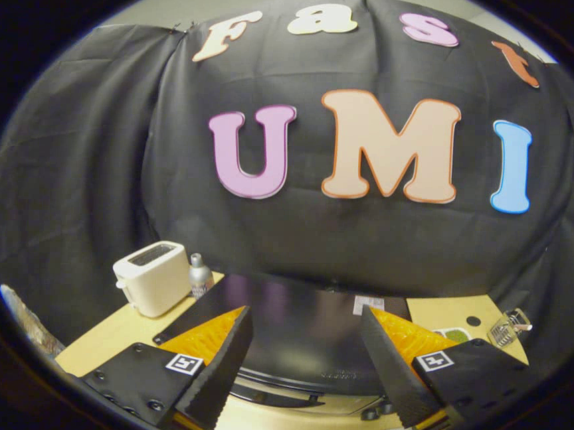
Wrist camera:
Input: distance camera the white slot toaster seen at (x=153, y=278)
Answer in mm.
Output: Roughly 433 millimeters.
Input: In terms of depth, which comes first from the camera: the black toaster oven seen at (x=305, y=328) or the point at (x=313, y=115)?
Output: The black toaster oven seen at (x=305, y=328).
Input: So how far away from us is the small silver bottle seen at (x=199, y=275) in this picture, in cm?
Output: Roughly 43.4 centimeters.
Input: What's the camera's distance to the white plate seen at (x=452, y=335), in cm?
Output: Roughly 31.6 centimeters.
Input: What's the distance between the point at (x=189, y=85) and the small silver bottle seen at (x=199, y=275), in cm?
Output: Roughly 71.7 centimeters.
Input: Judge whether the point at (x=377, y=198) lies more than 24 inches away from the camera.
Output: No.
